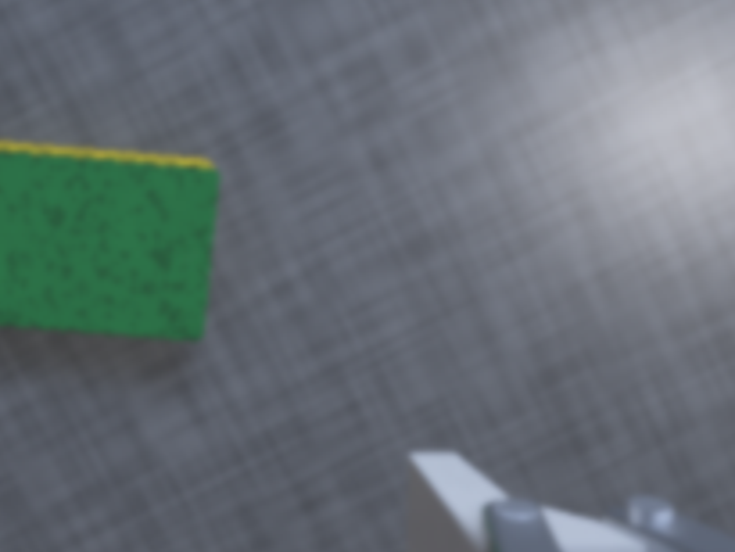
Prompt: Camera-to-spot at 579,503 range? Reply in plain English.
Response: It's 51.6 cm away.

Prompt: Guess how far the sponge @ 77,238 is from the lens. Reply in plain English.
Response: About 41.2 cm from the camera.

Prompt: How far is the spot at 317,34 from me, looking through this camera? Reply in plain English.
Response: Approximately 45.0 cm.

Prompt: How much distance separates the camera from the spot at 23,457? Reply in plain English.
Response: 45.8 cm, roughly.

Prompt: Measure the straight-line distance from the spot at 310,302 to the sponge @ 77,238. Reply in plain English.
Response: approx 10.3 cm

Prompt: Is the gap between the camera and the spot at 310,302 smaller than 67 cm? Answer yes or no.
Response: yes

